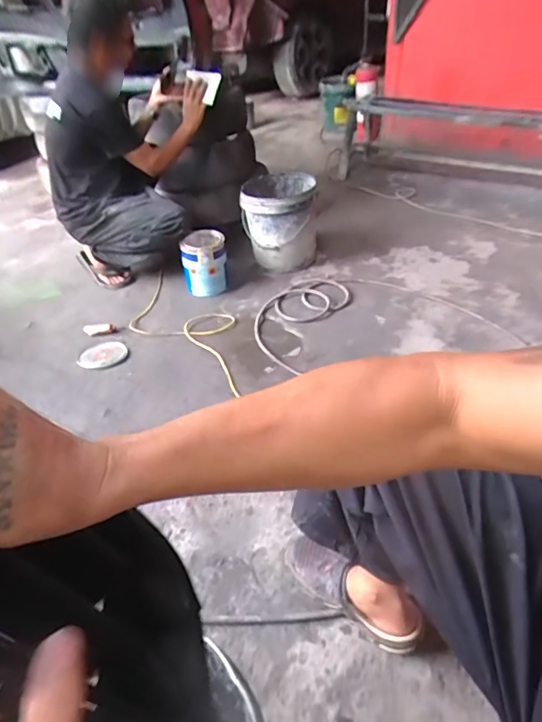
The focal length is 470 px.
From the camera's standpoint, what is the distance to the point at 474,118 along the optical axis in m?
2.032

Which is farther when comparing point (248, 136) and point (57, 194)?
point (248, 136)

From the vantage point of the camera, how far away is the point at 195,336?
5.157 feet

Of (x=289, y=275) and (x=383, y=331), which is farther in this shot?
(x=289, y=275)

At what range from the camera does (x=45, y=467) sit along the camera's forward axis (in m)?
0.229

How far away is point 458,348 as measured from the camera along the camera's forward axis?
1.418 meters

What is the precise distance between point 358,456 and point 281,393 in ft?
0.211

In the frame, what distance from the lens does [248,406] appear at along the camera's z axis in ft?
0.983

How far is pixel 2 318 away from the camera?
172.5 cm

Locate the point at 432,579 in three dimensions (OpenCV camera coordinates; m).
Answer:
(0.168, 0.228, 0.486)

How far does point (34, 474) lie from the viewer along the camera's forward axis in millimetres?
225

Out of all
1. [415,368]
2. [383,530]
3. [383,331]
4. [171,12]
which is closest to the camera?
[415,368]

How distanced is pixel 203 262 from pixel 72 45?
751mm

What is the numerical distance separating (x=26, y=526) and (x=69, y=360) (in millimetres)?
1369

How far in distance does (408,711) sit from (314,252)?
1502 mm

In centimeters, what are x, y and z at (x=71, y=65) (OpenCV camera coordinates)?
(-61.9, -91.7, 144.8)

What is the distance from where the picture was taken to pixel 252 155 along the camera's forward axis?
2.223 meters

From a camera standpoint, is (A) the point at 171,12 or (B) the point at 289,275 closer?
(B) the point at 289,275

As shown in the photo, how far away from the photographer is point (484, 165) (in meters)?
2.209

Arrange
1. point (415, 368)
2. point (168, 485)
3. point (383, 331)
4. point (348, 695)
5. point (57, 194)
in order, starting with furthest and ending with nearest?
1. point (57, 194)
2. point (383, 331)
3. point (348, 695)
4. point (415, 368)
5. point (168, 485)

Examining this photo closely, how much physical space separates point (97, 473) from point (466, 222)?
2102 mm

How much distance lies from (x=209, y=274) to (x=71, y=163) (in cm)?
59.8

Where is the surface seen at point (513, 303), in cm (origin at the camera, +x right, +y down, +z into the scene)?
(82.0, -19.6, 157.8)
